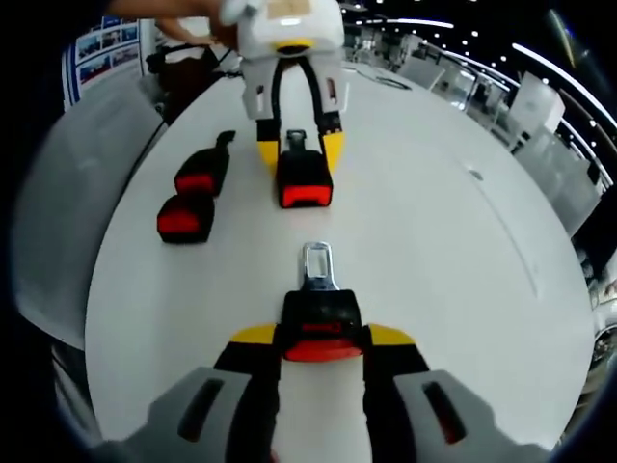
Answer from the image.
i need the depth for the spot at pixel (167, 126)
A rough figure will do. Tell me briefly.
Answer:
Approximately 314 mm.
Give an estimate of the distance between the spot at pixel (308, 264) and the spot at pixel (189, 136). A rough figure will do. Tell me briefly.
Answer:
I get 319 mm.
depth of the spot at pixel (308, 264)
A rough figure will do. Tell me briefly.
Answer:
The spot at pixel (308, 264) sits about 158 mm away.
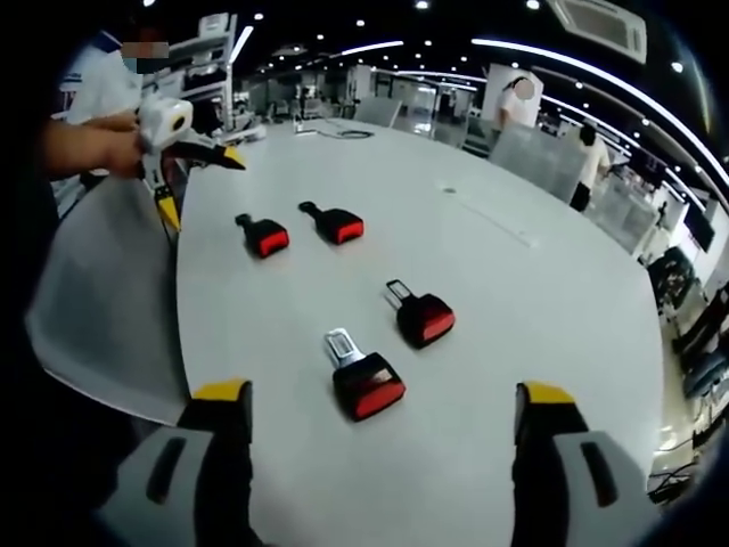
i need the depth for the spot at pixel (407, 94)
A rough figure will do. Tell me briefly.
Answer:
Approximately 4543 mm.
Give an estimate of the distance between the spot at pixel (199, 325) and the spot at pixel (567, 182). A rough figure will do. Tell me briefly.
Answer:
I get 1216 mm.
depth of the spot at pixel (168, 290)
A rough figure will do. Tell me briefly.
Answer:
The spot at pixel (168, 290) sits about 272 mm away.
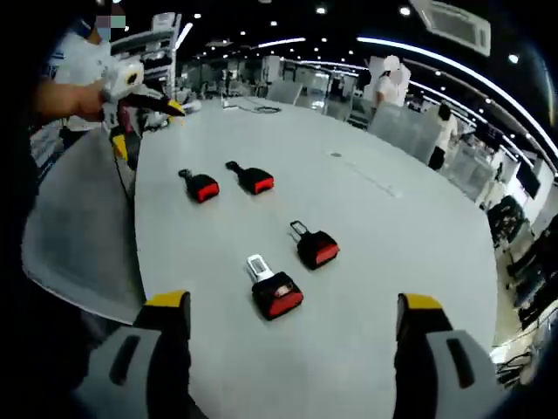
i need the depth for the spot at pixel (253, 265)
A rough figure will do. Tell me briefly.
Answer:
Approximately 227 mm.
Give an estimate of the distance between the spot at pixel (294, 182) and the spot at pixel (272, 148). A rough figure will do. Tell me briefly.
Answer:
I get 176 mm.
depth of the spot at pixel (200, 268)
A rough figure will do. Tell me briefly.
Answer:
The spot at pixel (200, 268) sits about 224 mm away.
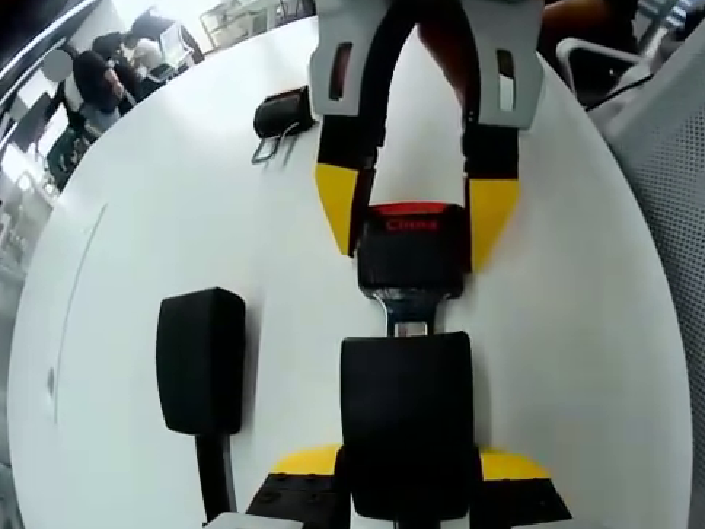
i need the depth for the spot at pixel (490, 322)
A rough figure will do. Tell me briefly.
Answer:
Approximately 132 mm.
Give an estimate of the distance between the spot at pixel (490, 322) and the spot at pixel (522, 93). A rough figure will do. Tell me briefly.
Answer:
I get 104 mm.
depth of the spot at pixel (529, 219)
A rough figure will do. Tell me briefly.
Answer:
The spot at pixel (529, 219) sits about 151 mm away.
